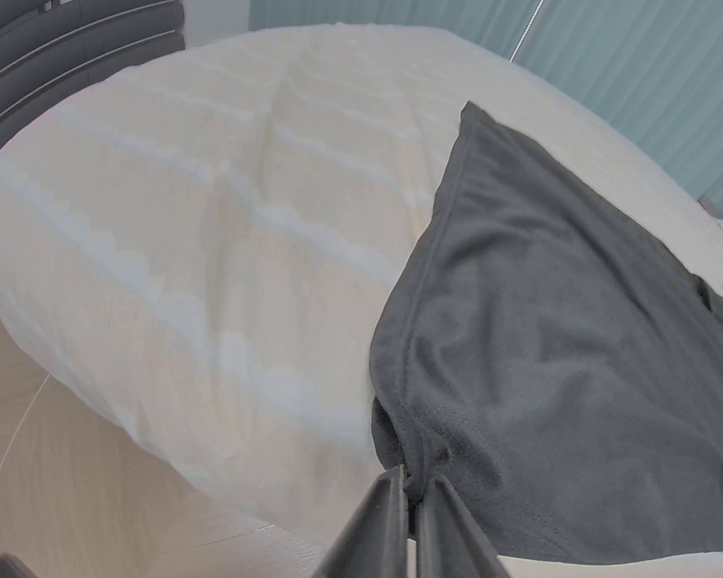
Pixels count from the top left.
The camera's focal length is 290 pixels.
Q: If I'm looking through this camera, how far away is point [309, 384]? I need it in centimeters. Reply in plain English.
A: The distance from the camera to point [309, 384] is 11.3 cm.
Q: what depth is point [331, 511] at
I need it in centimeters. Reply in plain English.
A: The depth of point [331, 511] is 9.8 cm.
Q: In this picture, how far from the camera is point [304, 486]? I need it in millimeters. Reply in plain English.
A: The z-distance from the camera to point [304, 486] is 99 mm.
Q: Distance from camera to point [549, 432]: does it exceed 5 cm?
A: Yes.
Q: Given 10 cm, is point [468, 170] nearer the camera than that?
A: No.
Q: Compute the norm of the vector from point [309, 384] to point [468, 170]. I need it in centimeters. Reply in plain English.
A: Going straight from point [309, 384] to point [468, 170] covers 20.9 cm.
